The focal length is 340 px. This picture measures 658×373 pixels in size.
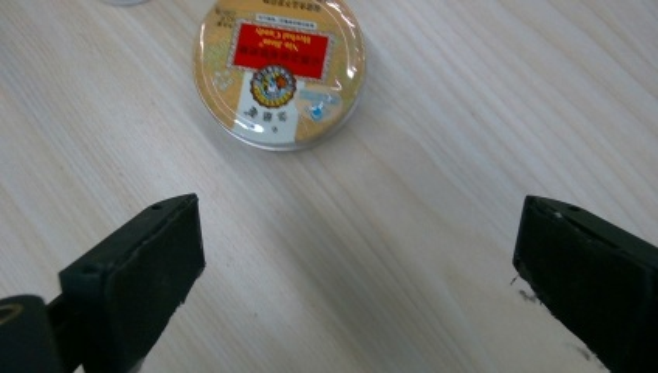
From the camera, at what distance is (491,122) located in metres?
0.15

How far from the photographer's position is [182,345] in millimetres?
154

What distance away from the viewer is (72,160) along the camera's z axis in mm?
175

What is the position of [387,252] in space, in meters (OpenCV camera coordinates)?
(0.026, 0.029, 0.148)

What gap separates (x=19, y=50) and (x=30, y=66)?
1.3cm

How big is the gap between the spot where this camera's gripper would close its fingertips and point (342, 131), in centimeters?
5.6

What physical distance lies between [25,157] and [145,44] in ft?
0.29

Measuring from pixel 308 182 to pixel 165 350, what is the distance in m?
0.10

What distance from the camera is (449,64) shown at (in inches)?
6.14

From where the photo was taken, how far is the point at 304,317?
0.15 meters

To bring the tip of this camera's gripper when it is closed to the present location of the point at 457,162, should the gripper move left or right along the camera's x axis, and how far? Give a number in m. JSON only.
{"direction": "right", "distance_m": 0.048}

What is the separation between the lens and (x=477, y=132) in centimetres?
15.0

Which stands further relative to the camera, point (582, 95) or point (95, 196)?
point (95, 196)

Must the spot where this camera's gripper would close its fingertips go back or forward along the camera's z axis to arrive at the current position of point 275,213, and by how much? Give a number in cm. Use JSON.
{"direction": "forward", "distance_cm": 4.4}

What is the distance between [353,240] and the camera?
0.15 meters

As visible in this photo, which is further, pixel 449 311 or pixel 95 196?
pixel 95 196

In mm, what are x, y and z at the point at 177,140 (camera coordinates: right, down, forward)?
(-75, -23, 168)

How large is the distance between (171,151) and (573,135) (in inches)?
7.31

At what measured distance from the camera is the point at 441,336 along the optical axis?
140mm

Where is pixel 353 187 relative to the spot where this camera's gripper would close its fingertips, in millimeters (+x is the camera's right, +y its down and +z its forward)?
(2, -6, 41)

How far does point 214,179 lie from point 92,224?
6.8 centimetres

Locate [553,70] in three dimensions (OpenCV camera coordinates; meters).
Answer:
(0.101, -0.052, 0.150)

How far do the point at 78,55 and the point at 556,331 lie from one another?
0.27 metres

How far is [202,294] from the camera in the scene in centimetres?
15.5
